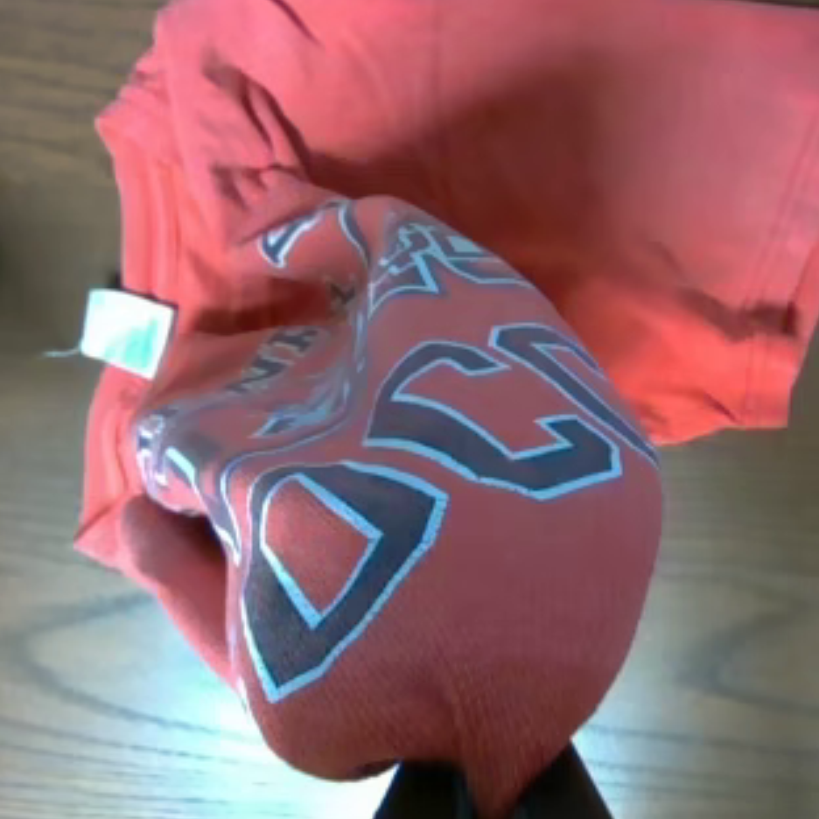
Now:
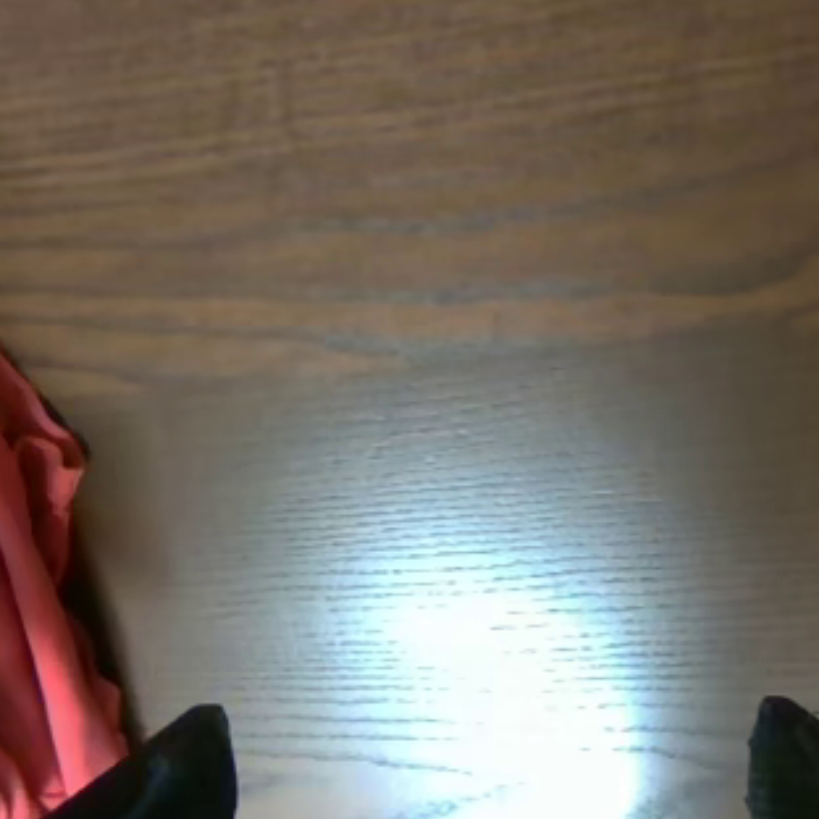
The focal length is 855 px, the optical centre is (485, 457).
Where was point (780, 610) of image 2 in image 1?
out of view
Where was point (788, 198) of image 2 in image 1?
out of view
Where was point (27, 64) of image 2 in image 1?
out of view
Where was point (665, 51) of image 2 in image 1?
out of view
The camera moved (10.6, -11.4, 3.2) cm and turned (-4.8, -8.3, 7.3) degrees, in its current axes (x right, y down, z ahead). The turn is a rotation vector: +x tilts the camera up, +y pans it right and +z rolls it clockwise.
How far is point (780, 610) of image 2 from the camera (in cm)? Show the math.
Same point in image 1: out of view, so can't triangulate
Depth ≈ 32.3 cm
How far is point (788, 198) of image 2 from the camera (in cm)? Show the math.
Same point in image 1: out of view, so can't triangulate
Depth ≈ 28.4 cm
